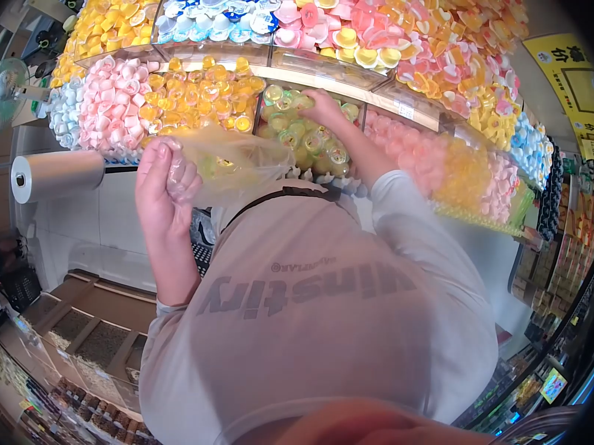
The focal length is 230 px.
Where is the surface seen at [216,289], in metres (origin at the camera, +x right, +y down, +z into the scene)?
(-0.091, 0.076, 0.240)

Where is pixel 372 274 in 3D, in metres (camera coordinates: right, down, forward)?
(0.083, 0.056, 0.236)

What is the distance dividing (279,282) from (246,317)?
5.4 cm

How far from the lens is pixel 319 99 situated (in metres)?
0.496

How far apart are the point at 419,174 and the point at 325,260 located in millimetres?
491

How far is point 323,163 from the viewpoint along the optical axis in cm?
64.5

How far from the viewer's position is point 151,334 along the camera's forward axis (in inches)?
10.67

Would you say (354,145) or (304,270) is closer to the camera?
(304,270)

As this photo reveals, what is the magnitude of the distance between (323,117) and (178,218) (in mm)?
399

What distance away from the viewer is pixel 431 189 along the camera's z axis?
62.8 cm

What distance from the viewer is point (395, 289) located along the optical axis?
0.218 metres

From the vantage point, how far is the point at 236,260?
273 mm

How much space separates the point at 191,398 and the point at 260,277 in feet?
0.514

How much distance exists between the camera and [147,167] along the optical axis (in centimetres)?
21.0

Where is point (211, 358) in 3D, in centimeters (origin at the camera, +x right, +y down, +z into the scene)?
(-8.0, 13.2, 18.2)

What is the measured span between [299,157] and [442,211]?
1.777ft

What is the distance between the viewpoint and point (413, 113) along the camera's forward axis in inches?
24.14

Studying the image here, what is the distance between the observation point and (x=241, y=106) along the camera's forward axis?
1.687 ft

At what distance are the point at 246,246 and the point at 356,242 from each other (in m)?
0.145
